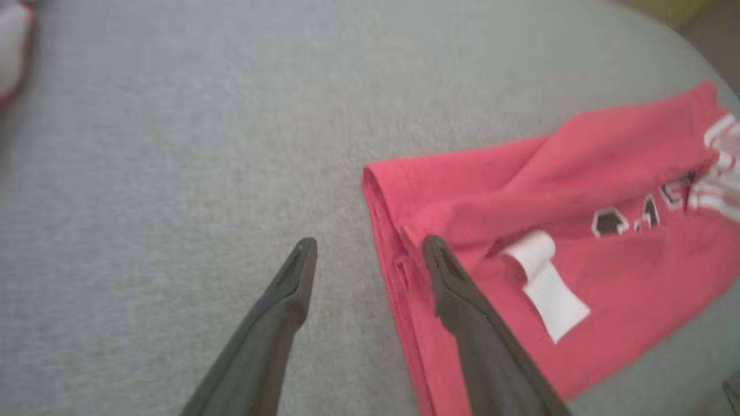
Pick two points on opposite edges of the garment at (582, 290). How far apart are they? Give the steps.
Actual size ≈ 13.7 cm
Edges: (545, 136), (604, 376)
Apparent size = √((604 - 545)² + (376 - 136)²) = 247 px
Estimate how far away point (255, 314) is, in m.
0.072
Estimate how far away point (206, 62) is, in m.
0.149
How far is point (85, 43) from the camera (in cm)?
13.7
